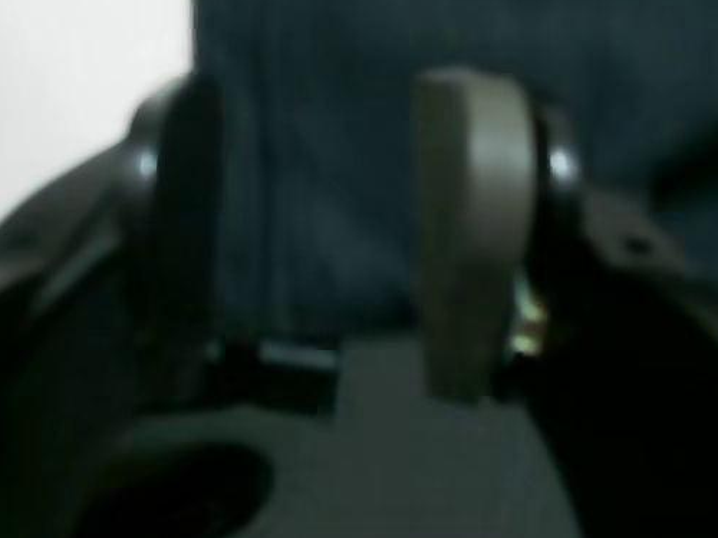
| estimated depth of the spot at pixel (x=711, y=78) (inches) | 6.3 |
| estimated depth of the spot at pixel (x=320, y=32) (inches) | 6.5 |
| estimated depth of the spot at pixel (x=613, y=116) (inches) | 6.5 |
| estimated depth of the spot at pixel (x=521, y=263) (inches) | 3.6 |
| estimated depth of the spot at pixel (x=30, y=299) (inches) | 3.1 |
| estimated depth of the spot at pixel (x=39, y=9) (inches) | 6.7 |
